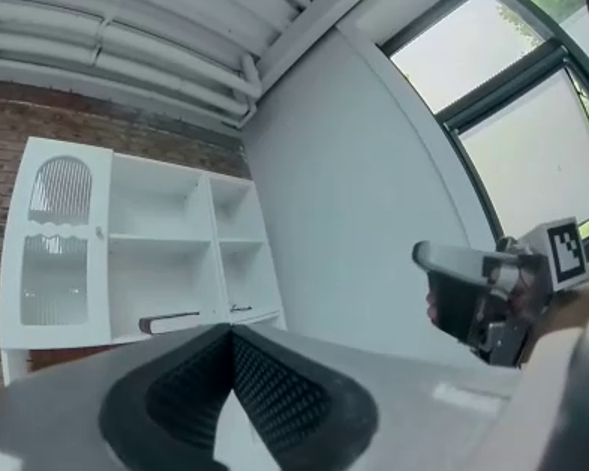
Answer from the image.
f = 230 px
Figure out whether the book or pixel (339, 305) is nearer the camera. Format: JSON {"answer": "book"}
